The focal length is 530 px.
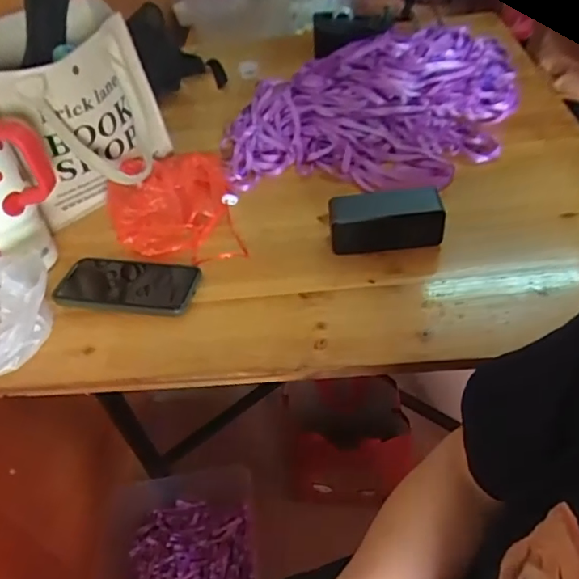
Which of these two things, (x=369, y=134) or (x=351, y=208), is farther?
(x=369, y=134)

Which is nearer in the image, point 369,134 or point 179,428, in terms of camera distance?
point 369,134

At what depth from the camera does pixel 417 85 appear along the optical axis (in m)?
0.816

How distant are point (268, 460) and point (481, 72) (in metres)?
0.817

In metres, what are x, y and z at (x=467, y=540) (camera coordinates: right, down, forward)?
(0.136, 0.192, 0.407)

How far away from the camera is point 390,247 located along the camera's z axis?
64.1cm

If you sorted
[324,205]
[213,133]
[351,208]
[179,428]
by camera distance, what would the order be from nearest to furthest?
[351,208], [324,205], [213,133], [179,428]

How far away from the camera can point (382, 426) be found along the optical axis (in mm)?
1045

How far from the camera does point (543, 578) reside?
0.299 metres

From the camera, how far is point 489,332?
21.71 inches

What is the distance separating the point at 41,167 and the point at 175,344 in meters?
0.238

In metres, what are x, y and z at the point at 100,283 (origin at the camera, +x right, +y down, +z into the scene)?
(-0.288, -0.009, 0.813)

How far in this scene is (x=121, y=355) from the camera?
22.62 inches

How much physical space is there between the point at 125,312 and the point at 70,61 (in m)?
0.292

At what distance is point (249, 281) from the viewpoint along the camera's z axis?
63.1 centimetres

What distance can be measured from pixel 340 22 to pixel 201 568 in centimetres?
108.4

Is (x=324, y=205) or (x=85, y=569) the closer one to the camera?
(x=324, y=205)

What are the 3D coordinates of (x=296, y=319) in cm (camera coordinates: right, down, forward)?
(0.8, 3.3, 58.7)

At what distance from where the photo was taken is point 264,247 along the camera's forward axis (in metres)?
0.669

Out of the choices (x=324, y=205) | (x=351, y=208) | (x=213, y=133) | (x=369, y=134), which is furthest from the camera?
(x=213, y=133)

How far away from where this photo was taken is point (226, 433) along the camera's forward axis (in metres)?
1.107

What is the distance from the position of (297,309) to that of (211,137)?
47.6cm

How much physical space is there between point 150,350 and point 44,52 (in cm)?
42.5
